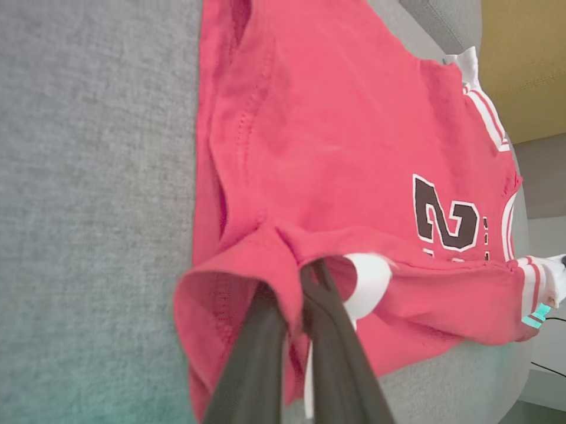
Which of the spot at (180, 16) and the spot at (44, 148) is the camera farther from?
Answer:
spot at (180, 16)
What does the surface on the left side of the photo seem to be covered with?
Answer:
It seems to be covered with woven grey fabric.
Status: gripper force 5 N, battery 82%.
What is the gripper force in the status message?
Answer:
5 N
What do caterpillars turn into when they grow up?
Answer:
They turn into butterflies or moths.
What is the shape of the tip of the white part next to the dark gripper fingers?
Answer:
The tip is rounded.
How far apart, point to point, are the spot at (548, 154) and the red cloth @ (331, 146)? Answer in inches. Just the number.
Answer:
33.7
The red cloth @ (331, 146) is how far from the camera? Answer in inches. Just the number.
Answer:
6.9
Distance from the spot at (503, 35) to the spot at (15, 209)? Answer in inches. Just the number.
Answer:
30.6
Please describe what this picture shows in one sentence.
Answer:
A gripper is at a red sports jersey with white trim and dark numbering, which lies partly folded on a grey surface.
